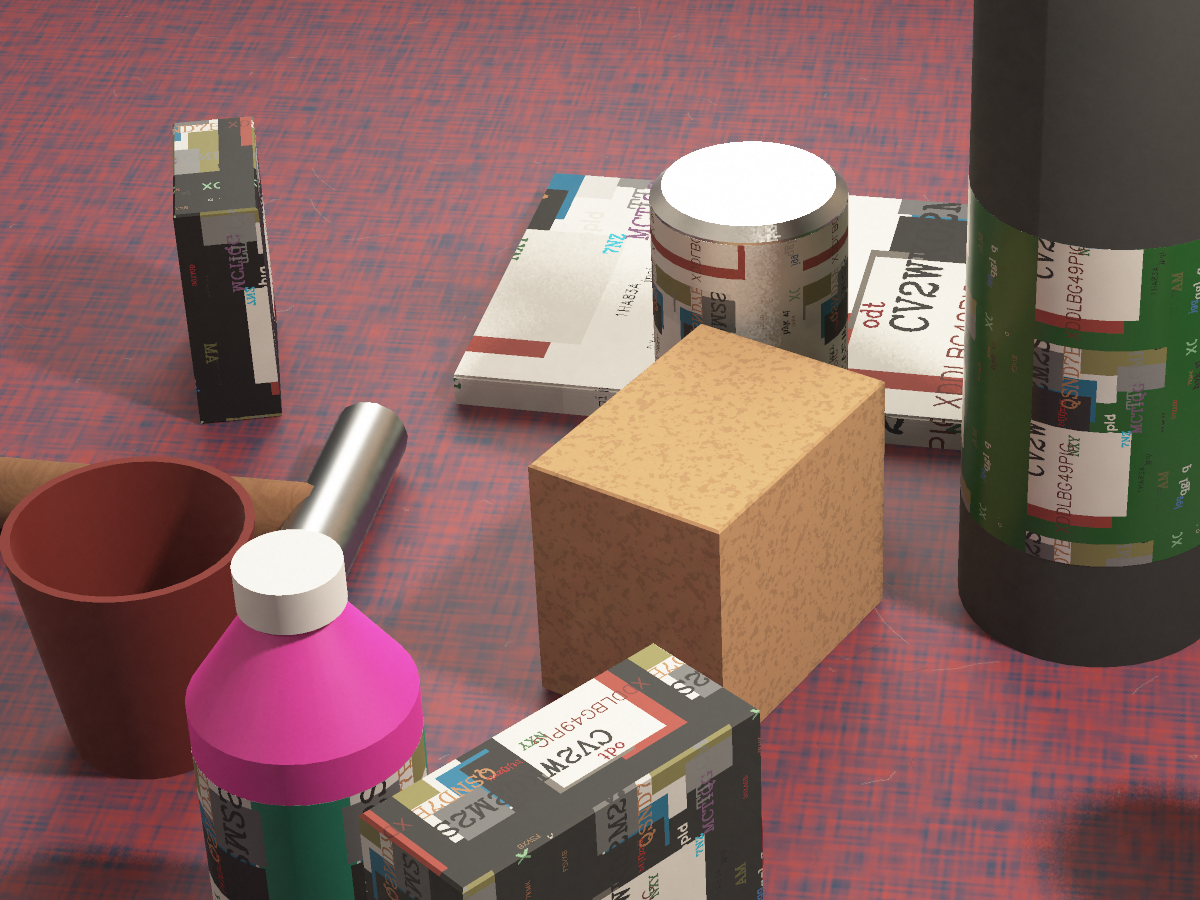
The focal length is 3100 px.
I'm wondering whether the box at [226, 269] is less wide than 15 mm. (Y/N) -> N.
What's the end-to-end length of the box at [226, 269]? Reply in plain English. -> The estimated length of the box at [226, 269] is 112 mm.
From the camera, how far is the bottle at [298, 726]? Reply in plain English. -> The distance from the camera to the bottle at [298, 726] is 819 mm.
